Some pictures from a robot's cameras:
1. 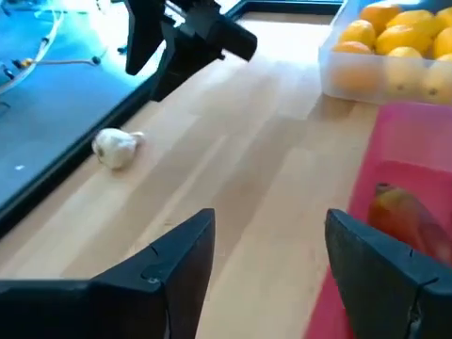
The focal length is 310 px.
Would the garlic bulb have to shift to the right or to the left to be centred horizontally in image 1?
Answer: right
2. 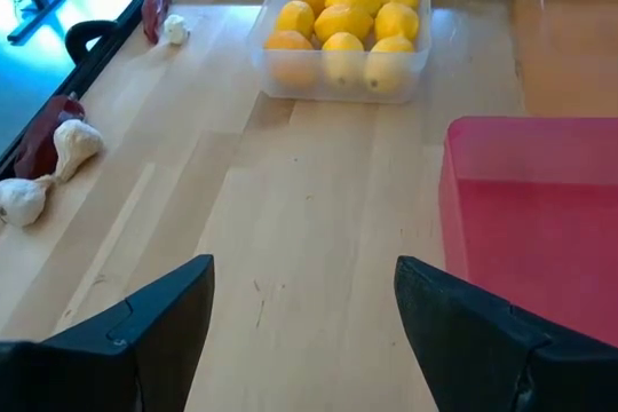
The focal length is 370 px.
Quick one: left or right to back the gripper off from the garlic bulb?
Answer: right
